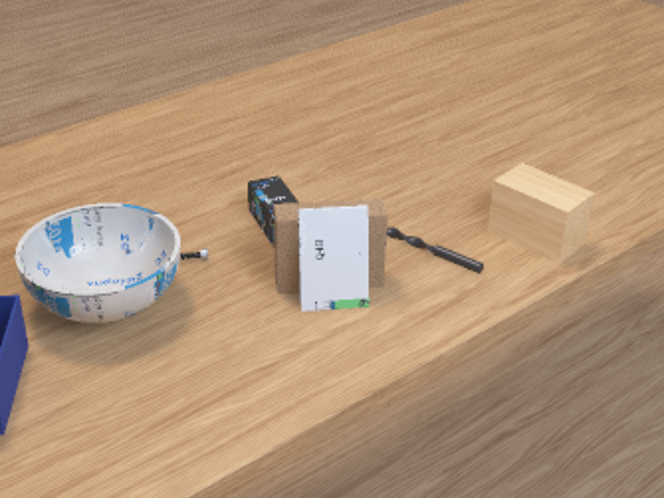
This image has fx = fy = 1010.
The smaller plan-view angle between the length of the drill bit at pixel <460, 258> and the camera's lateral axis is 36°.
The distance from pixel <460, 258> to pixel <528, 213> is 3.4 in.
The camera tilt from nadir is 56°.
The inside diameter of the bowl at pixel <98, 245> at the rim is 5.6 in.
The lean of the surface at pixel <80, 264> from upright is 50°.
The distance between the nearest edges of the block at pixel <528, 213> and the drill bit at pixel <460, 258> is 2.5 in.
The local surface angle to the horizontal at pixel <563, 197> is 1°.
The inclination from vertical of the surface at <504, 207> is 0°.
